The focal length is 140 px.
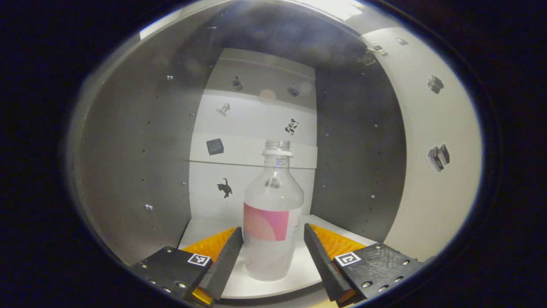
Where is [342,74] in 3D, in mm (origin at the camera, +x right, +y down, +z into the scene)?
(225, -294, 346)

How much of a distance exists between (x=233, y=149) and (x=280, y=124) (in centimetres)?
17.3

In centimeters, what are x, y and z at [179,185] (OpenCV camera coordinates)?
(-19.4, 7.2, 23.6)

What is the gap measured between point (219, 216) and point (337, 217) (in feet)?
1.08

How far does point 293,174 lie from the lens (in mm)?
429

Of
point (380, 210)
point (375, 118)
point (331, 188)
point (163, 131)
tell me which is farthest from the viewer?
point (331, 188)

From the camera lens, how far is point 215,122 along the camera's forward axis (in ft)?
1.18

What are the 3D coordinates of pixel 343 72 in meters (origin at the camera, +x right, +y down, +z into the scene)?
(0.229, -0.306, 0.343)

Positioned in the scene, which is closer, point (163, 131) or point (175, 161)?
point (163, 131)

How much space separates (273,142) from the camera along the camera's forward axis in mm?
146

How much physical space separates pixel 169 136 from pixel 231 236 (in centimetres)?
17.9

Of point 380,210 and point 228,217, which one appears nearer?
point 380,210

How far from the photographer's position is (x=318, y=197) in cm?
41.9

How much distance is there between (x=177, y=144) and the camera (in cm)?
21.5

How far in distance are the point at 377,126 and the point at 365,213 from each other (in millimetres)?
226

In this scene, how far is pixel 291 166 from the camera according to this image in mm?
426

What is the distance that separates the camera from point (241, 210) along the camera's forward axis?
1.176 feet

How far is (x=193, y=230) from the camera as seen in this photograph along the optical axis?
24.4 centimetres

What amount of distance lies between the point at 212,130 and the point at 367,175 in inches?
16.30

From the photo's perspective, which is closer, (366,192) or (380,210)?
(380,210)

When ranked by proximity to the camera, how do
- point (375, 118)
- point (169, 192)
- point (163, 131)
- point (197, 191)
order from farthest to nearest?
point (197, 191)
point (375, 118)
point (169, 192)
point (163, 131)

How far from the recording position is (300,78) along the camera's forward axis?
49.2cm

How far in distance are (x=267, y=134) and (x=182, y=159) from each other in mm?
250
